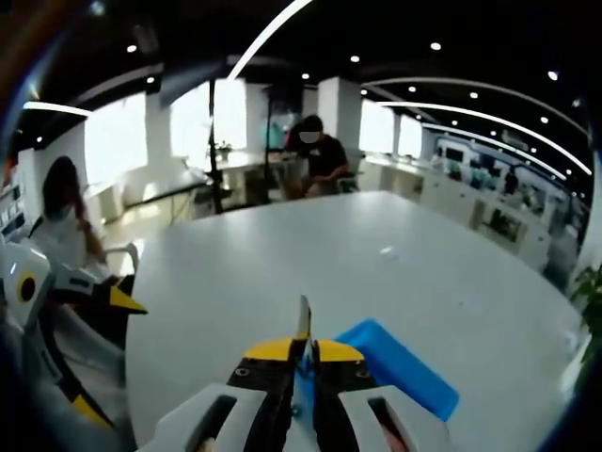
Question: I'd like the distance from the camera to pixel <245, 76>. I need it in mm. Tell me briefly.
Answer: The z-distance from the camera to pixel <245, 76> is 2875 mm.

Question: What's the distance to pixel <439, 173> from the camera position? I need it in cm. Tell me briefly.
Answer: Pixel <439, 173> has a depth from the camera of 373.8 cm.

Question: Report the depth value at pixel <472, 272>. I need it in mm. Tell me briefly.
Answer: From the viewpoint of this photo, pixel <472, 272> is 399 mm away.

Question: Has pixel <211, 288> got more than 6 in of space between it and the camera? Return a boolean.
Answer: true

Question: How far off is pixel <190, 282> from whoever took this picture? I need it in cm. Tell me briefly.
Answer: From the viewpoint of this photo, pixel <190, 282> is 35.2 cm away.

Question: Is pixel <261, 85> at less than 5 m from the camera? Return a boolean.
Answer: true

